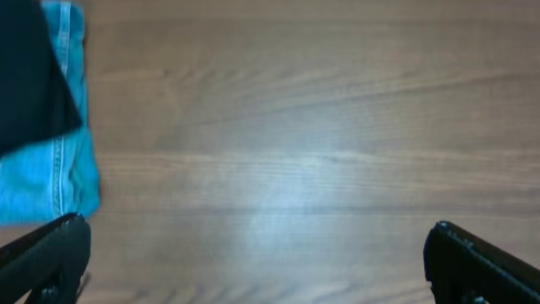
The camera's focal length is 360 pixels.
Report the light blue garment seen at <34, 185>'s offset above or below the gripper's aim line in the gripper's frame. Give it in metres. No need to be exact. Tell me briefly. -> You'd move 0.19 meters down.
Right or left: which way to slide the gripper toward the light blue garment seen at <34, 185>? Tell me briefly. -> That's left.
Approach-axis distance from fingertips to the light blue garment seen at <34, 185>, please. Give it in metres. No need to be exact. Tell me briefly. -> Around 0.25 meters forward.
